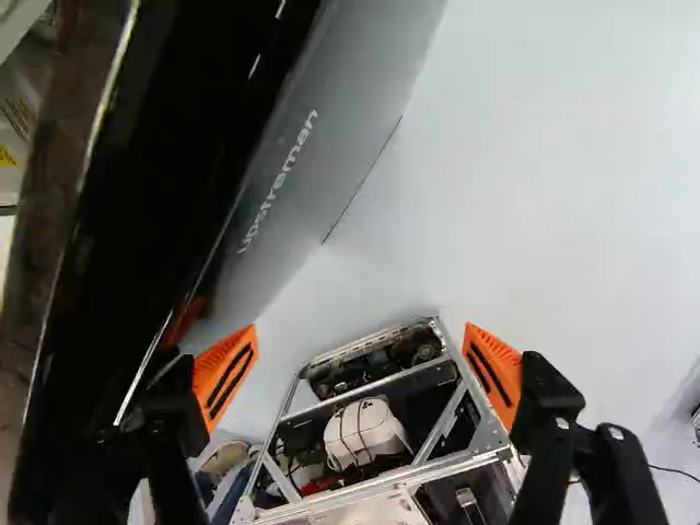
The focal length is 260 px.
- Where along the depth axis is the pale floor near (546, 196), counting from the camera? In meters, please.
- The estimated depth of the pale floor near (546, 196) from the camera is 0.797m.
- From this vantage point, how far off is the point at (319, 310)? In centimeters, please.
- The estimated depth of the point at (319, 310) from the camera is 94.6cm.
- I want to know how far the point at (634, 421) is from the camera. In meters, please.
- The camera sees the point at (634, 421) at a depth of 1.047m.
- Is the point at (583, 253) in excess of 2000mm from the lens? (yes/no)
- No.
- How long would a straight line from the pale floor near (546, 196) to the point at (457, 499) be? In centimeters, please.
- The direct distance between the pale floor near (546, 196) and the point at (457, 499) works out to 83.1cm.
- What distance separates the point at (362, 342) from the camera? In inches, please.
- The camera is separated from the point at (362, 342) by 36.7in.
